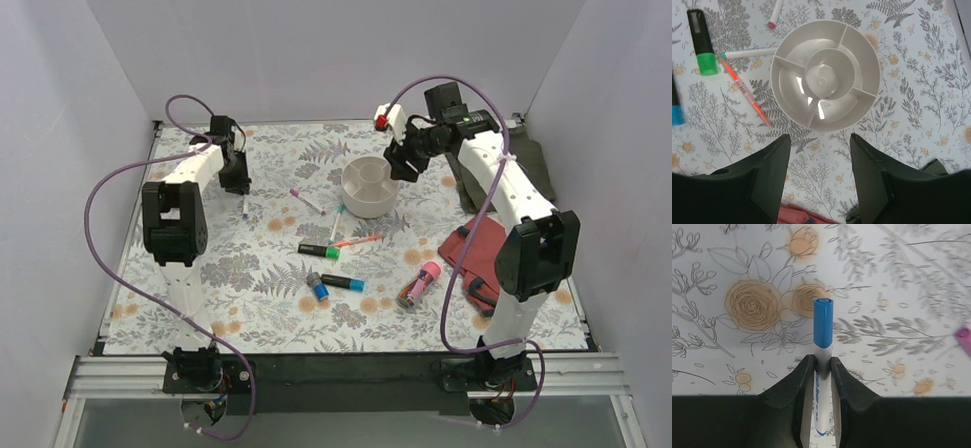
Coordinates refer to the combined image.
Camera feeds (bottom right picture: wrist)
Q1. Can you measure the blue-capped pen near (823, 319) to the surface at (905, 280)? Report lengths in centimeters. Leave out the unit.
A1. 7

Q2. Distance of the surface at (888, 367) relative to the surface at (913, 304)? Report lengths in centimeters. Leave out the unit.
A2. 6

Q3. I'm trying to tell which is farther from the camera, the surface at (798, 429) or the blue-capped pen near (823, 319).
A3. blue-capped pen near (823, 319)

